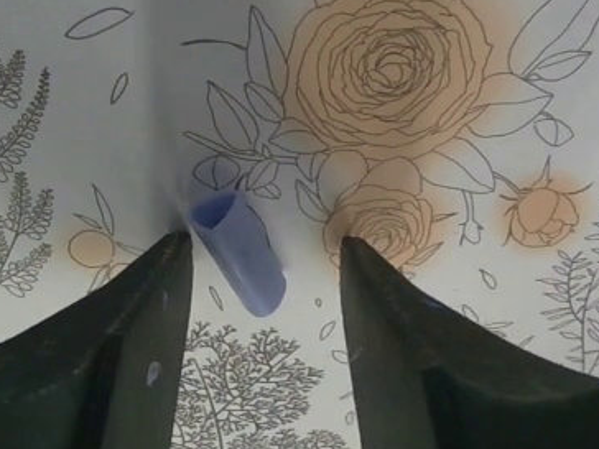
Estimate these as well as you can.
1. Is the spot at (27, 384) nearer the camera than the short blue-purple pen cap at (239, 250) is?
yep
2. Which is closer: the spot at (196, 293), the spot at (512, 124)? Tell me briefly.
The spot at (512, 124), I think.
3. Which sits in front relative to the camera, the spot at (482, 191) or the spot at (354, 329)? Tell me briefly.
The spot at (354, 329) is the nearer one.
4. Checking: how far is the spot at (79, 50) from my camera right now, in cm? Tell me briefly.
I'd say 11.7 centimeters.
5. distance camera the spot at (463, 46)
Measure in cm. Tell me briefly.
Looks like 12.5 centimeters.
